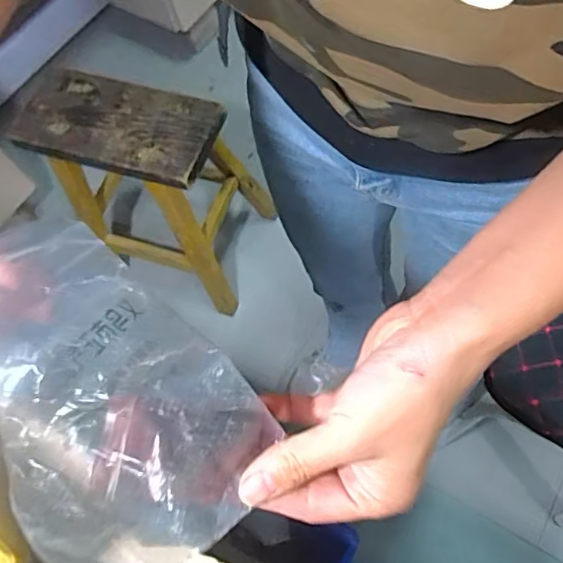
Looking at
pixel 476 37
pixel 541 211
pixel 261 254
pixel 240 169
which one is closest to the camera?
pixel 476 37

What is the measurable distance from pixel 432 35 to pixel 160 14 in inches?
55.53

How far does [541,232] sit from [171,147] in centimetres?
76.2

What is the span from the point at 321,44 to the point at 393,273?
0.553 metres

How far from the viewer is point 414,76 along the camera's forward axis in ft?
0.753

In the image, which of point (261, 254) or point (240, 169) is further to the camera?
point (261, 254)

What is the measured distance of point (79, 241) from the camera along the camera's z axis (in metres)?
0.237

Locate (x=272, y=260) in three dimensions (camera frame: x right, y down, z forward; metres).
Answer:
(-0.014, -0.049, 1.241)

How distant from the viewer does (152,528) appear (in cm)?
22.0

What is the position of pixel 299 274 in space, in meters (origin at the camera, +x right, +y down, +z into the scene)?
(0.046, -0.016, 1.216)

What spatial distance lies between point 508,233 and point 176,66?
4.701ft

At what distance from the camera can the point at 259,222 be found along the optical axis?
127.8 centimetres

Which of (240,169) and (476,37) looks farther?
(240,169)

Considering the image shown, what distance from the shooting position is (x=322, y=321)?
1156 millimetres

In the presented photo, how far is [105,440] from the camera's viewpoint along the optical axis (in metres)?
0.224

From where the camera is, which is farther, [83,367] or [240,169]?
[240,169]

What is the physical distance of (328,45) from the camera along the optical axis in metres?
0.241

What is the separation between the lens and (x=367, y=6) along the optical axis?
208mm

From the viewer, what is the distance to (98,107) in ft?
3.114

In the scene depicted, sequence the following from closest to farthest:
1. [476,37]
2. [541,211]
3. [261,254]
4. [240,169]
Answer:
[476,37]
[541,211]
[240,169]
[261,254]

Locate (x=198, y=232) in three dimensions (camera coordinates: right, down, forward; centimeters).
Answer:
(-14.9, -9.2, 106.1)

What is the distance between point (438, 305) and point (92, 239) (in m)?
0.148
